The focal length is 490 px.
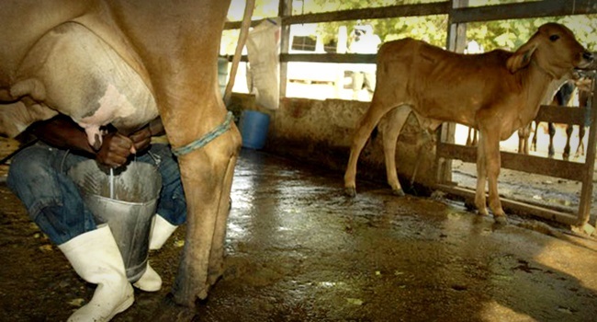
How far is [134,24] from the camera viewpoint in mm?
1788

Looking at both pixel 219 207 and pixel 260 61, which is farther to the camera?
pixel 260 61

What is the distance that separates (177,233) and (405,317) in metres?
1.69

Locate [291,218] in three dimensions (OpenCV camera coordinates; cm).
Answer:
(-5, 45, 381)

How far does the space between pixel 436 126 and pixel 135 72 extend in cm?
394

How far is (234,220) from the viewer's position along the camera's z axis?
3660mm

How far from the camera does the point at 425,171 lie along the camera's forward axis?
5.49m

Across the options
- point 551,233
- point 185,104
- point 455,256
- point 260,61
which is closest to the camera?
point 185,104

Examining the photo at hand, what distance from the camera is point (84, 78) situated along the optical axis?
73.8 inches

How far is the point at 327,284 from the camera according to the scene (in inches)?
99.7

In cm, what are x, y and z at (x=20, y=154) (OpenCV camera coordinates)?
(-116, -3, 202)

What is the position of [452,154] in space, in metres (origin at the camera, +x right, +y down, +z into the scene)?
(1.65, -0.07, 5.20)

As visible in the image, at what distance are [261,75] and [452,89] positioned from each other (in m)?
3.39

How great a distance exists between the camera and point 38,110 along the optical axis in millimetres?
2031

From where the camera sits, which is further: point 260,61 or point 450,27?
point 260,61

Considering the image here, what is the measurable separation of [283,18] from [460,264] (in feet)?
17.9

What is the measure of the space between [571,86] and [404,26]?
3678 millimetres

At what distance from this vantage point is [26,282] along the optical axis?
2266mm

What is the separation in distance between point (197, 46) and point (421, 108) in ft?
11.8

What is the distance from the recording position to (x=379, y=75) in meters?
5.35

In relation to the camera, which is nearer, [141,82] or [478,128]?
[141,82]

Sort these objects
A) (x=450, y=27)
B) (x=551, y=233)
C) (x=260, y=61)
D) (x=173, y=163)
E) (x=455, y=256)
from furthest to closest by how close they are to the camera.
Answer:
(x=260, y=61) > (x=450, y=27) > (x=551, y=233) > (x=455, y=256) > (x=173, y=163)

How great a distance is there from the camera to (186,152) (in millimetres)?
1968
